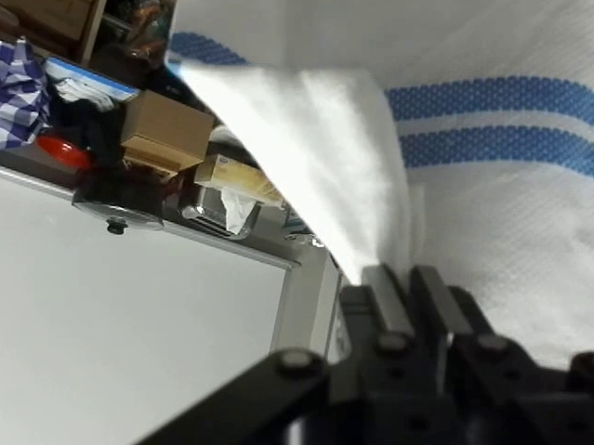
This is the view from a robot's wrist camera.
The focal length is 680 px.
The surface at <488, 177> appears at a camera distance of 0.20 m.
Comparing how far the surface at <437, 122> and the surface at <546, 439> are from the camera, the nearer is the surface at <546, 439>.
Seen from the camera, the surface at <49, 385> lies at a depth of 1.99 m.
